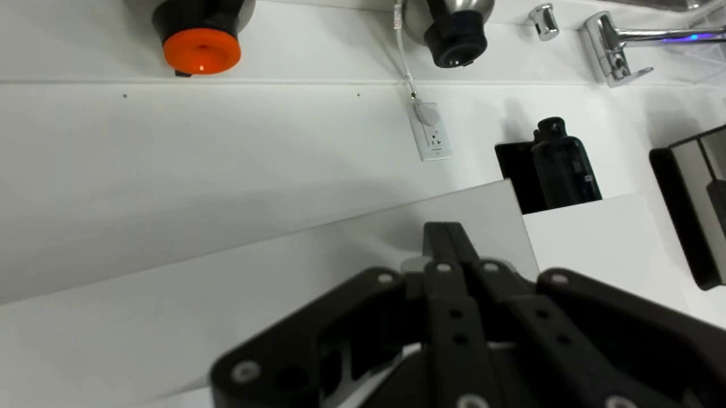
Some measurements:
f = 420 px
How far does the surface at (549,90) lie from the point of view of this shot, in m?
1.003 m

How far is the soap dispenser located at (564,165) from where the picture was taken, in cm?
82.6 cm

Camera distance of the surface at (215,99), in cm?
65.6 cm

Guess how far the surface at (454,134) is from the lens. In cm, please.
84.3 cm

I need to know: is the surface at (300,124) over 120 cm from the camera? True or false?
false

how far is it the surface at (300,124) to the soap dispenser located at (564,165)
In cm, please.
52.2 cm

